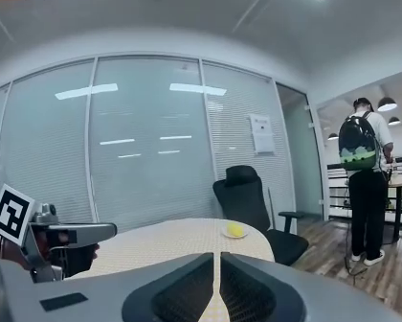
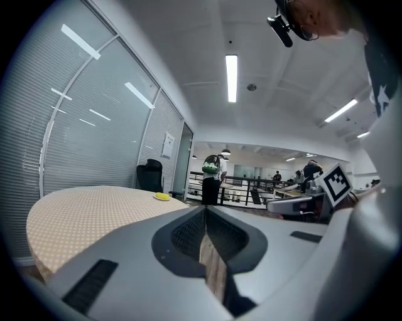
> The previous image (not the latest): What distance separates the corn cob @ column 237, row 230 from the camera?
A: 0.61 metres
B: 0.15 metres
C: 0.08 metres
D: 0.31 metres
A
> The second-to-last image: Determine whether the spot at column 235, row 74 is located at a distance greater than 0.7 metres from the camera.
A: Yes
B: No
A
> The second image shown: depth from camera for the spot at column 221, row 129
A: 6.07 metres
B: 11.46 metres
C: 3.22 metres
C
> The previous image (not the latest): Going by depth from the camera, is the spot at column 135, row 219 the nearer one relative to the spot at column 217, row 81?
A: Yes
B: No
A
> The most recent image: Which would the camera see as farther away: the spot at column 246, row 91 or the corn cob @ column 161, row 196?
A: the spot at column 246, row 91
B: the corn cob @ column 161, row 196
A
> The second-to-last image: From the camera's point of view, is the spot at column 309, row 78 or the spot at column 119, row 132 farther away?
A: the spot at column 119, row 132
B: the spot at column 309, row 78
B
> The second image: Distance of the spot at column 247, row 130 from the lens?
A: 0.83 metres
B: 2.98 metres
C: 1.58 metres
B
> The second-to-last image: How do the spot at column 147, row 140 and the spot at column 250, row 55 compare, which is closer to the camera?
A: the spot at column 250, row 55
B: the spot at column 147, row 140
B
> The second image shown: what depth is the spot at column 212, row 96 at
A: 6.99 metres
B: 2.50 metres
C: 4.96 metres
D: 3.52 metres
B
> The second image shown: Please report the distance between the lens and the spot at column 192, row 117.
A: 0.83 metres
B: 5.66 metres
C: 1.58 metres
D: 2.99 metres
D
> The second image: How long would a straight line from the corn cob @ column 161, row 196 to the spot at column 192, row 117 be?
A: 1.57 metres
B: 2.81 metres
B
